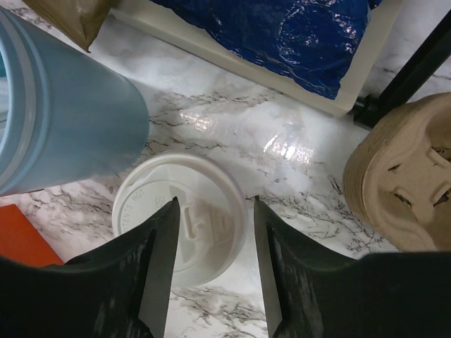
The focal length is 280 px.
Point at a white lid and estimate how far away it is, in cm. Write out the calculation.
Position in the image: (213, 213)
Endpoints: (133, 170), (234, 259)
Size in the image = √((234 - 133)² + (259 - 170)²) = 135 px
True size ≈ 8.5 cm
Depth = focal length × true size / size in the image = 280 × 8.5 / 135 = 17.6 cm
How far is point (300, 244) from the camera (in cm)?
8.6
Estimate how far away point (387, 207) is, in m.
0.185
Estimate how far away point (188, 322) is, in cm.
28.3
